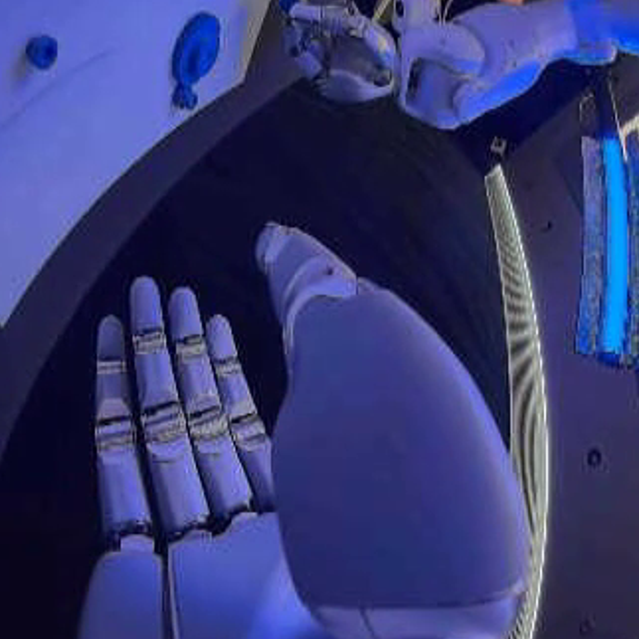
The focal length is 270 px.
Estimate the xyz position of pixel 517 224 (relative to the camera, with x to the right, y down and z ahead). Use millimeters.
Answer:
(1460, -593, 1648)

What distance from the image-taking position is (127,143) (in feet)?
0.629

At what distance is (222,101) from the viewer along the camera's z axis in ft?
1.150

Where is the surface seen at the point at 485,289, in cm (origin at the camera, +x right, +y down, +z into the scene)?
(93.7, -15.1, 135.4)

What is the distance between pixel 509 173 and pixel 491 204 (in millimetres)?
342

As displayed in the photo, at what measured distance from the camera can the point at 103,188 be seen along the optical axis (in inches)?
7.51

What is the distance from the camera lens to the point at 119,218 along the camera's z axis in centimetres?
25.8

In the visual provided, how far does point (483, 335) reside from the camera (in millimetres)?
1189

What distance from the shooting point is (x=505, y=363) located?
1264mm

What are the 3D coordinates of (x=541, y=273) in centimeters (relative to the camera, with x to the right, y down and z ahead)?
(137.7, -26.0, 134.3)

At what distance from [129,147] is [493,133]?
9.344 ft

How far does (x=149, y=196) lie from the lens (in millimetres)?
305

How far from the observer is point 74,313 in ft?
0.766

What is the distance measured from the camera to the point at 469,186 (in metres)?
1.788

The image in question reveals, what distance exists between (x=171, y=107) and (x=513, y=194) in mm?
2420

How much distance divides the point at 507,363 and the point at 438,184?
0.898 meters
